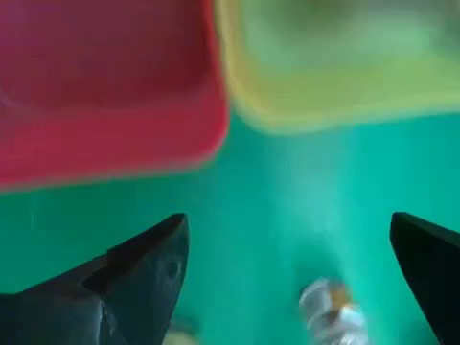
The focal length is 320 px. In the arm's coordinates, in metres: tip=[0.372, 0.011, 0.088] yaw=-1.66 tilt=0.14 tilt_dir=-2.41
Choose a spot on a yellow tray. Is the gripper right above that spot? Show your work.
Yellow tray: at (396, 90)
Going straight down, the gripper lands at: (266, 141)
Gap right in the picture ≈ 0.041 m
Gap up in the picture ≈ 0.042 m
Picture right, in the arm's axes = (cos(yaw), sin(yaw)) = (cos(-1.66), sin(-1.66)) = (-0.089, -0.996)
Picture up, in the arm's axes = (-sin(yaw), cos(yaw)) = (0.996, -0.089)
Move = gap right × picture right + gap up × picture up = 0.041 × (-0.089, -0.996) + 0.042 × (0.996, -0.089) = (0.038, -0.045) m
New position = tip + move = (0.372, 0.011) + (0.038, -0.045) = (0.410, -0.034) m
Length of the move = √(0.038² + (-0.045)²) = 0.059 m
Lined up (within 0.02 m)? 0.059 ≥ 0.02, so no
